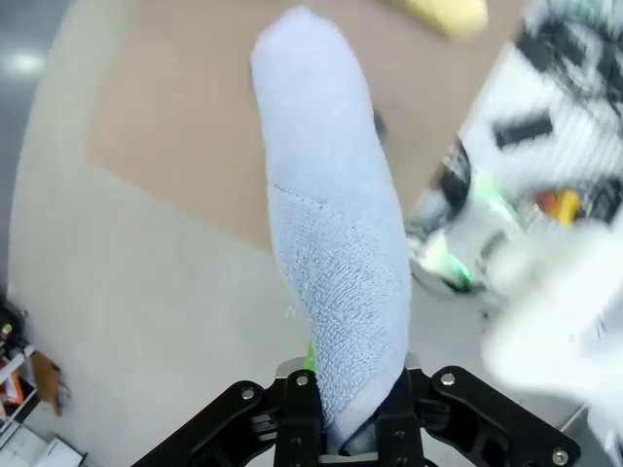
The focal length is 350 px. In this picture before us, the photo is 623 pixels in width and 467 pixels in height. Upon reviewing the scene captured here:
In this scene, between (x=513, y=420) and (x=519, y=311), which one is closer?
(x=513, y=420)

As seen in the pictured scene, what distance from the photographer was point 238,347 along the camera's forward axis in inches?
67.11

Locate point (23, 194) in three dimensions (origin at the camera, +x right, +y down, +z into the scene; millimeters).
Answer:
(-1635, -245, 1531)

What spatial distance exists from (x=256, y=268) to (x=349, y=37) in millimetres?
1199

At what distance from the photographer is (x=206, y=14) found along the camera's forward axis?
46.7 centimetres

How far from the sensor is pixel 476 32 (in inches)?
17.79

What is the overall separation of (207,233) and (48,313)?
133.7cm

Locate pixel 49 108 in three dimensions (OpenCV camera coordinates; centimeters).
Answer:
(-133.7, -65.8, 136.8)

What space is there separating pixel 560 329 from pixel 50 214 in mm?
2114

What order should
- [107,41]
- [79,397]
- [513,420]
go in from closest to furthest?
[513,420]
[107,41]
[79,397]

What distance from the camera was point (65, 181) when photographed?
4.881 ft

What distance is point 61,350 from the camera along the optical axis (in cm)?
186.0

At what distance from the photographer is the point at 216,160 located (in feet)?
1.786

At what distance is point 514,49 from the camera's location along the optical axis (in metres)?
0.570

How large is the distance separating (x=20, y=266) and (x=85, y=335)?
62.2cm

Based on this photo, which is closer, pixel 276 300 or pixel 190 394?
pixel 276 300

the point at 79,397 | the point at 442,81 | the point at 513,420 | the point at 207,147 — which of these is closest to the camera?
the point at 513,420

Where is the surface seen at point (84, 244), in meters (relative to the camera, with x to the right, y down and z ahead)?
(-1.183, 0.041, 1.588)

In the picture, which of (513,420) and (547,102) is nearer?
(513,420)

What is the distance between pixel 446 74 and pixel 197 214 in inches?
18.36

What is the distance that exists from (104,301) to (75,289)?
0.216 m

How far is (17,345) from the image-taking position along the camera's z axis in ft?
5.872

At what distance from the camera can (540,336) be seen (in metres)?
0.354
